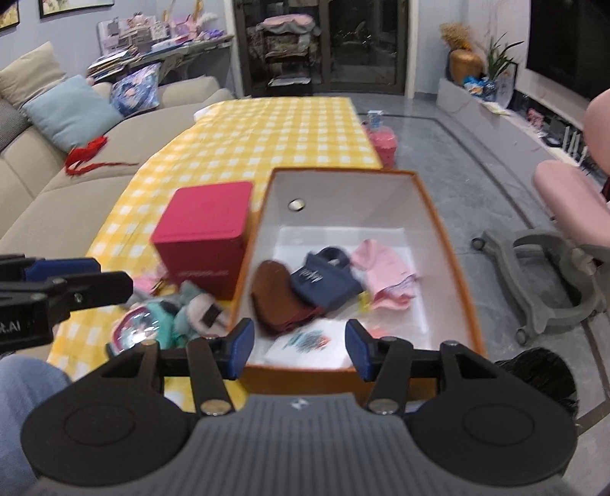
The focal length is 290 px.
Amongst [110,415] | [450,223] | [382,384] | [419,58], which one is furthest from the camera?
[419,58]

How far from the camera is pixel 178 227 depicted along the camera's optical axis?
310 mm

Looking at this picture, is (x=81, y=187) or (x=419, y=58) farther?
(x=419, y=58)

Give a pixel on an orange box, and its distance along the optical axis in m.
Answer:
[446,244], 0.277 m

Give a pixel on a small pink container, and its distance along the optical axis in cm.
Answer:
(383, 145), 125.8 cm

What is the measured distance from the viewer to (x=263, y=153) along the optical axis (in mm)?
671

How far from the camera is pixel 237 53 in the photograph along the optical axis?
2.147 m

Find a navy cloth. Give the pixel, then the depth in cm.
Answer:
(324, 282), 34.3 cm

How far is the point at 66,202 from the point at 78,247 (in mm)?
294

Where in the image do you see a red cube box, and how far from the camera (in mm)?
[206,237], 295 mm

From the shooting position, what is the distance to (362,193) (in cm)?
40.8

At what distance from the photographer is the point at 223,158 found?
671 mm

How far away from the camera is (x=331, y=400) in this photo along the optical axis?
0.200 ft

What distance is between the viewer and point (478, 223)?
105.1 cm

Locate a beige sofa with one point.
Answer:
[57,183]

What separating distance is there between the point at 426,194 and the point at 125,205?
23.84 inches

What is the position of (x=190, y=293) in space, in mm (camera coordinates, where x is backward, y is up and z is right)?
(-330, -43, -134)

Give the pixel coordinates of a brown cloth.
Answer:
(278,293)

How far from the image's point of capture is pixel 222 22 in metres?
1.869

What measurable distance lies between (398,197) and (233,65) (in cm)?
260.3

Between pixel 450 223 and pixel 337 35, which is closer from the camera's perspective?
pixel 450 223

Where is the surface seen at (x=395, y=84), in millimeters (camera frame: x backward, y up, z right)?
(-2405, 1758, 970)

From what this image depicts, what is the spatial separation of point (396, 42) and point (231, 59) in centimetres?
161.2
